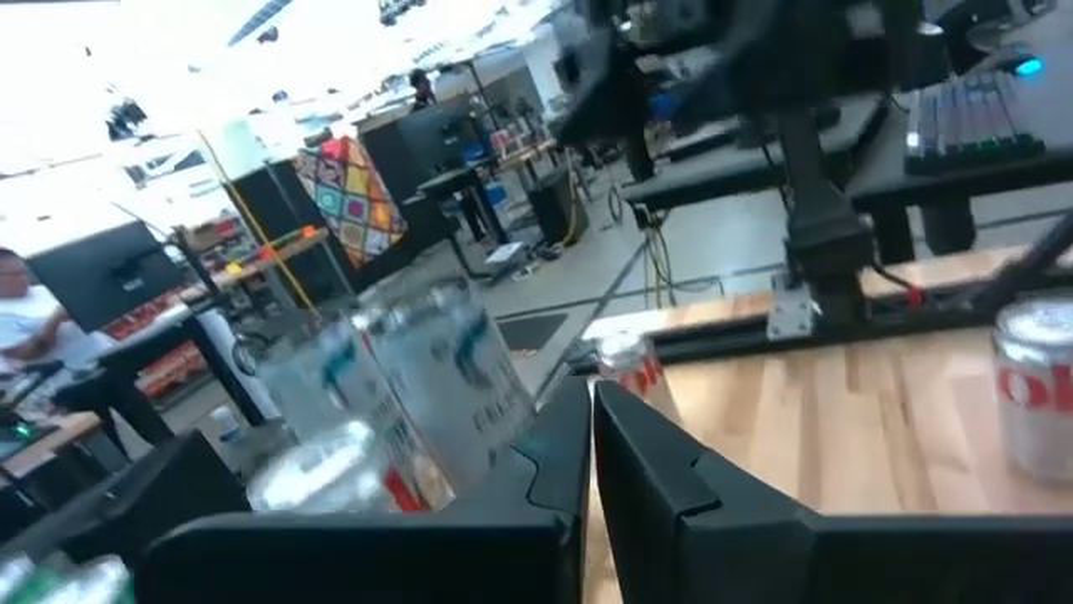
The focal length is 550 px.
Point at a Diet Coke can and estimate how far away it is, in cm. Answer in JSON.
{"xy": [1033, 328], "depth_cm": 36.5}
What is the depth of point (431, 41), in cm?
524.3
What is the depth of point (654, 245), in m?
1.309
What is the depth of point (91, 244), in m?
2.603
